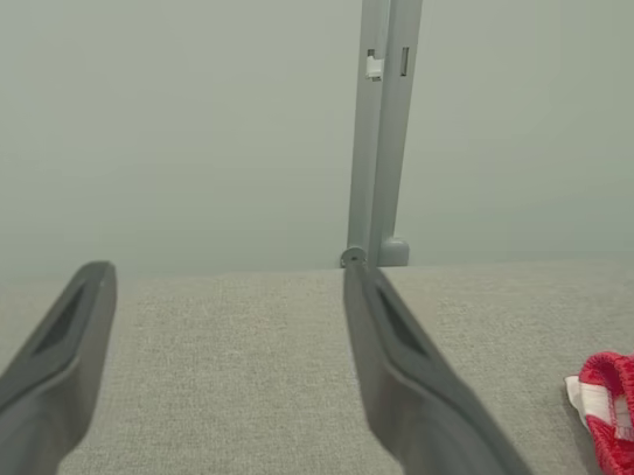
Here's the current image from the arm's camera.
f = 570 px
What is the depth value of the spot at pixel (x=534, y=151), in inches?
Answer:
roughly 32.0 in
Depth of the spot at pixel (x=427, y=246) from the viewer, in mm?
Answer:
roughly 850 mm
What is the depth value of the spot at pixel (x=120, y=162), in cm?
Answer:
roughly 70.4 cm
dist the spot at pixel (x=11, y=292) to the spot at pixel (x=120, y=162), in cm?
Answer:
roughly 30.2 cm
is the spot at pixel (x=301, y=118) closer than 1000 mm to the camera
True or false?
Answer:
true
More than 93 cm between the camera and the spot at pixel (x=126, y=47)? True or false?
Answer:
false
